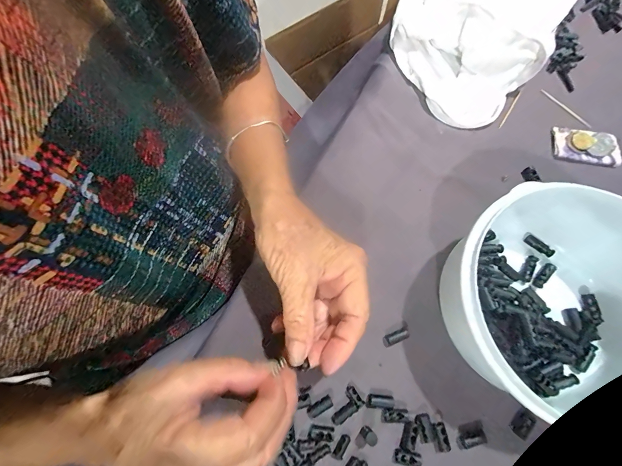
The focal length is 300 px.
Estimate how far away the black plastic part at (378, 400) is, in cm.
24.1
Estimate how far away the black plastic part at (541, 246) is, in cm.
27.8
